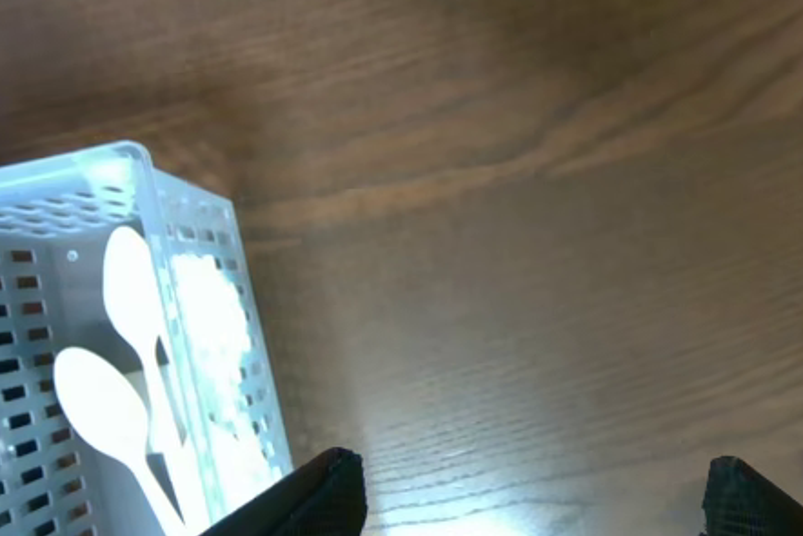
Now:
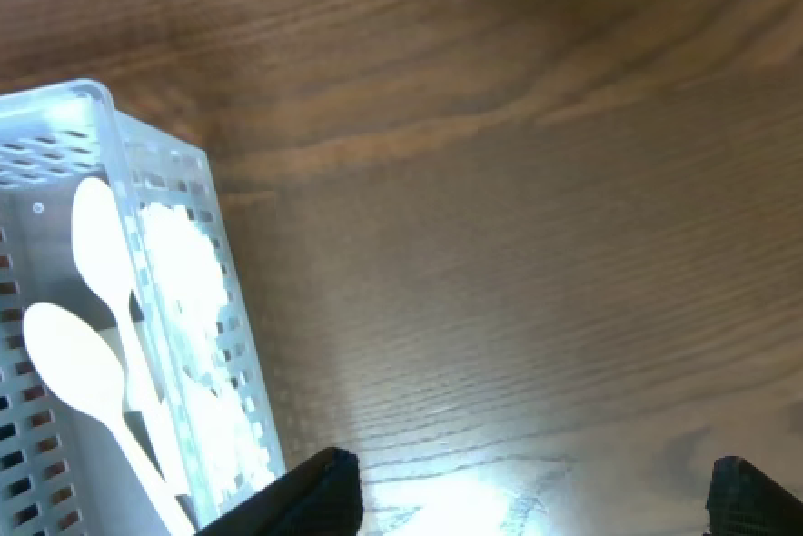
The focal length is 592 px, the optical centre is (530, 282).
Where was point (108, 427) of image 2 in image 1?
[130, 469]
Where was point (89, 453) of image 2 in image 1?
[112, 496]
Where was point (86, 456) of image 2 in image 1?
[108, 500]
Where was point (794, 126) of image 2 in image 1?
[801, 174]
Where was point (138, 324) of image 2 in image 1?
[164, 368]
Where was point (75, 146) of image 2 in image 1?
[111, 199]
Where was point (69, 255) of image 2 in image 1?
[100, 300]
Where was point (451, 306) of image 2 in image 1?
[467, 350]
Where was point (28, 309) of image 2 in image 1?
[59, 354]
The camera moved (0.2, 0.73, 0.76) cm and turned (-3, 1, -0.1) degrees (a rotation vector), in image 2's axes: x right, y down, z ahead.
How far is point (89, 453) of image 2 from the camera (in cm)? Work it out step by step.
Same point in image 1: (112, 496)
Lens distortion: small
Without the rotation = (112, 496) rotated by (3, -1, 0.1) degrees = (103, 463)
Shift in x = 103 − 89 = 14 px
Pixels from centre = 103 − 530 = -427 px
Depth = (focal length × move right − pixels from centre × move ahead) ÷ shift = (592 × 0.2 − (-427) × 0.76) ÷ 14 = (118.4 − (-324.52)) ÷ 14 = 442.92 ÷ 14 = 31.6 cm
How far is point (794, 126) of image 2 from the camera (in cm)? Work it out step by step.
Same point in image 1: (801, 174)
Lens distortion: small
Without the rotation = (801, 174) rotated by (3, -1, 0.1) degrees = (792, 143)
Shift in y = 143 − 126 = 17 px
Pixels from centre = 143 − 282 = -139 px
Depth = (focal length × move down − pixels from centre × move ahead) ÷ shift = (592 × 0.73 − (-139) × 0.76) ÷ 17 = (432.16 − (-105.64)) ÷ 17 = 537.8 ÷ 17 = 31.6 cm
